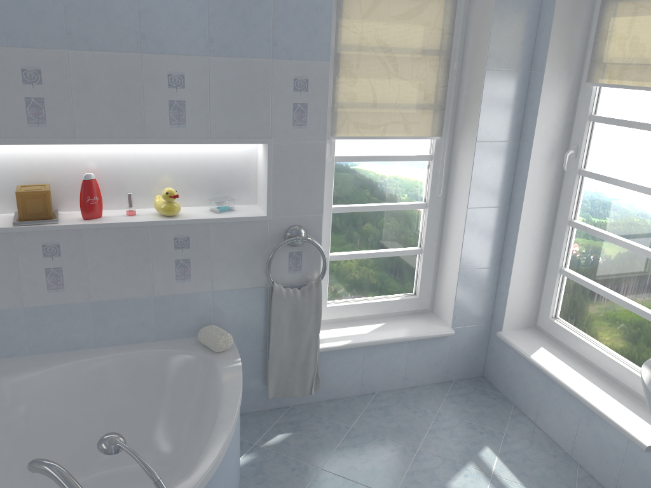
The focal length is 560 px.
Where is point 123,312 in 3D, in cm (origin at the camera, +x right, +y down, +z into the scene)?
(-87, 29, 242)

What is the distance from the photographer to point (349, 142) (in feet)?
8.94

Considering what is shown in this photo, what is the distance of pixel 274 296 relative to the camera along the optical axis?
2551 millimetres

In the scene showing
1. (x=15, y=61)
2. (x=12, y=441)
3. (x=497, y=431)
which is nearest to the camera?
(x=15, y=61)

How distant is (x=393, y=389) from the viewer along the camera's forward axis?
3040 millimetres

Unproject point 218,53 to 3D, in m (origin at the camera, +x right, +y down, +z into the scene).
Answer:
(-0.42, -0.75, 2.21)

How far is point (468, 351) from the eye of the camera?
312 cm

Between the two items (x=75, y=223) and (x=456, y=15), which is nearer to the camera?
(x=75, y=223)

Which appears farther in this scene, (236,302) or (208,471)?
(236,302)

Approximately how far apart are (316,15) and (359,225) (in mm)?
1049

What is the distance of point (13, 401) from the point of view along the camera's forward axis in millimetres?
2158

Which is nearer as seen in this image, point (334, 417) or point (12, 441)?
point (12, 441)

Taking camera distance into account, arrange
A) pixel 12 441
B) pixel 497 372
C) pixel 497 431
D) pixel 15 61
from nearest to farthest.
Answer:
1. pixel 15 61
2. pixel 12 441
3. pixel 497 431
4. pixel 497 372

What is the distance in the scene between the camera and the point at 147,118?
220cm

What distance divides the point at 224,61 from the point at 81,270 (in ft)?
3.37

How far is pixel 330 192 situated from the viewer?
2.76 m

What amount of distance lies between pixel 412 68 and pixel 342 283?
44.4 inches

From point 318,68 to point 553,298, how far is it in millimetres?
1677

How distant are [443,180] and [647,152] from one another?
0.91 metres

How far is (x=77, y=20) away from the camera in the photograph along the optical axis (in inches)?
79.8

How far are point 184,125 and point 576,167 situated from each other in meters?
1.83

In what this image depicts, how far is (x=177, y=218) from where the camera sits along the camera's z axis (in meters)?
2.39

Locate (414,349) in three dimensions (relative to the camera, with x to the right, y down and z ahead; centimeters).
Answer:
(47, 56, 299)
